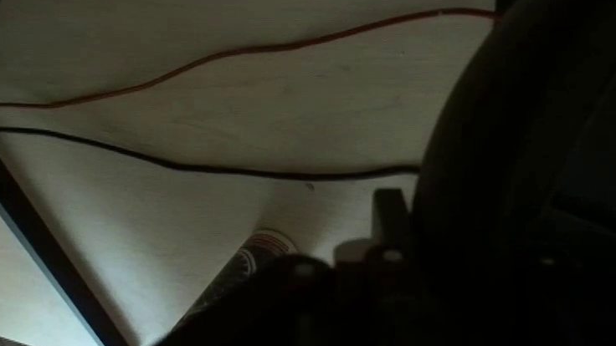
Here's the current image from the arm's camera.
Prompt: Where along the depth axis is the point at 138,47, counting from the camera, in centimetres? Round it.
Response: The depth is 37 cm.

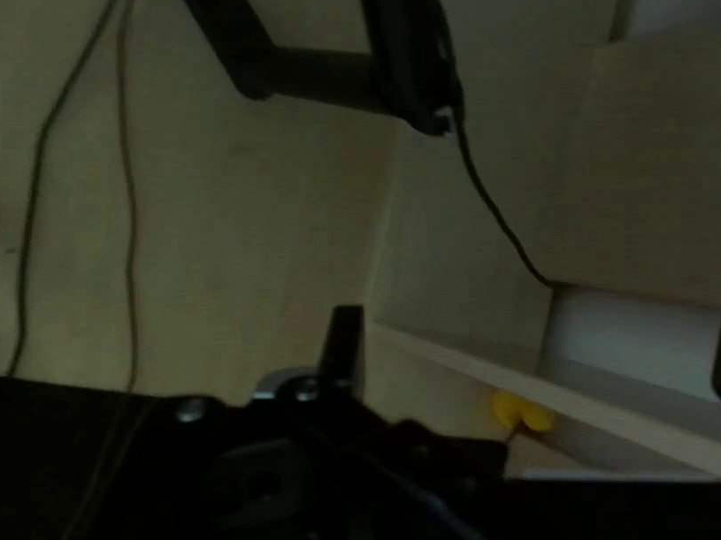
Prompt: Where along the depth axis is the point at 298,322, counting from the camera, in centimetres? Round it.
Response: The depth is 67 cm.

